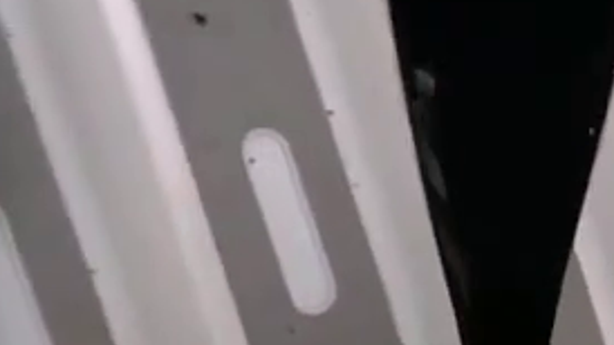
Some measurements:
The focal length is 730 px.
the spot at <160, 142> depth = 13.9 centimeters.
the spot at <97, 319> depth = 13.6 centimeters.
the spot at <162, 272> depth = 13.6 centimeters.
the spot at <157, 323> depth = 13.5 centimeters.
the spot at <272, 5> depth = 15.9 centimeters.
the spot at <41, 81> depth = 13.9 centimeters.
